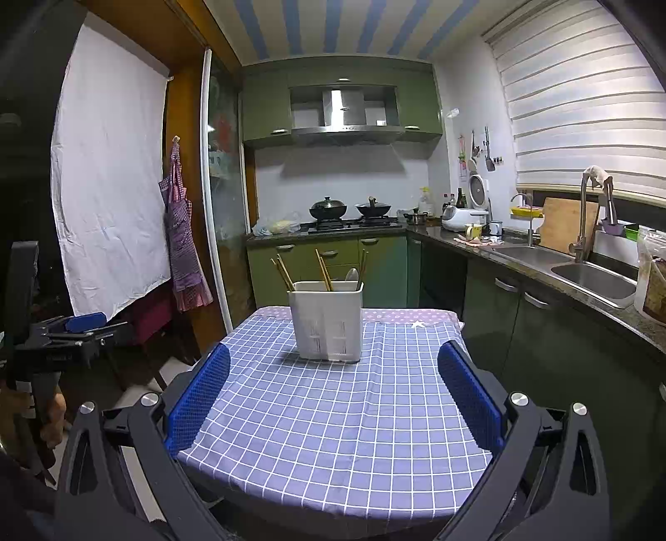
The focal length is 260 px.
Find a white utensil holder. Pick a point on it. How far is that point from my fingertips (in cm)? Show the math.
Where the fingertips would meet: pixel (332, 345), depth ≈ 12.9 cm
White utensil holder: pixel (327, 318), depth ≈ 49.8 cm
Ahead = object depth − fingertip depth = 49.8 − 12.9 = 36.9 cm
Right of the fingertips ≈ -0.7 cm
Down from the fingertips ≈ 4.9 cm
Distance = √(ahead² + right² + down²) = √(36.9² + (-0.7)² + 4.9²) = 37.2 cm
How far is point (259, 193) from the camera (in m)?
2.375
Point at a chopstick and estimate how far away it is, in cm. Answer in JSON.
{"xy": [327, 279], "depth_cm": 53.6}
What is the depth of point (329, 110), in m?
1.941
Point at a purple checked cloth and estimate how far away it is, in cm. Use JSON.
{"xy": [366, 447], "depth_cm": 30.3}
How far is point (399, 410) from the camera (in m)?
0.370
